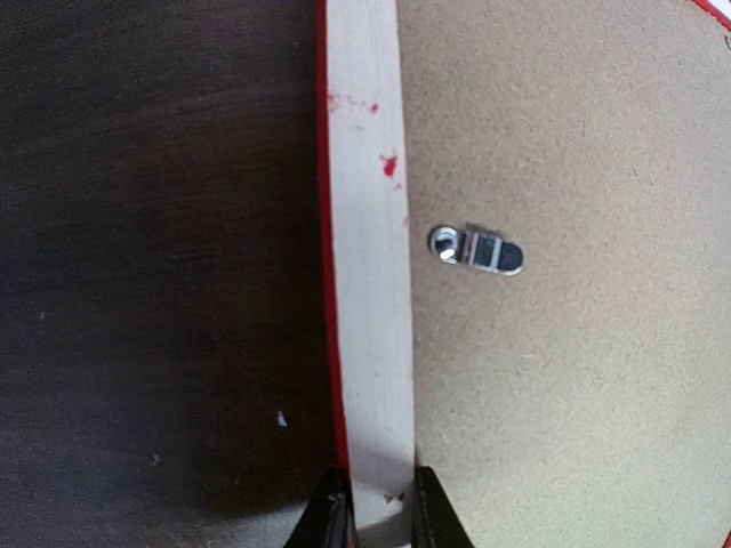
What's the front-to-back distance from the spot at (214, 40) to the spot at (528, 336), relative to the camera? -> 2.2 cm
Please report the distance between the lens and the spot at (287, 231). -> 9.0 cm
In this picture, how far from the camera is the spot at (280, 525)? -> 9.7 cm
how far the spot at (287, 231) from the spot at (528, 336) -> 7.0 cm
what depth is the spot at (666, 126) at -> 10.6 cm
